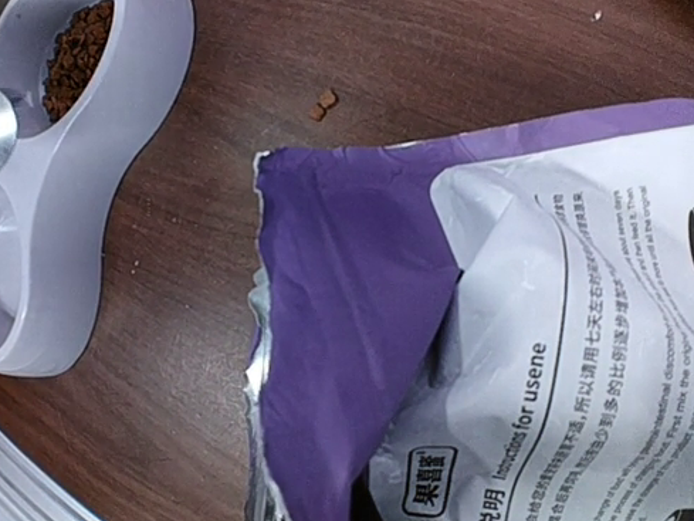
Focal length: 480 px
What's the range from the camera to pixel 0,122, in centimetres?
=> 17.1 centimetres
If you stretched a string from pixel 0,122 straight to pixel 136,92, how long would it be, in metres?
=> 0.085 metres
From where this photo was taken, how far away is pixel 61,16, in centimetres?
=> 26.9 centimetres
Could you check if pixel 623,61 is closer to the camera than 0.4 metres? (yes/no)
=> yes
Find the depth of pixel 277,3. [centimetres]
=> 24.7 centimetres
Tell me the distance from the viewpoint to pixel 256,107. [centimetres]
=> 25.0 centimetres
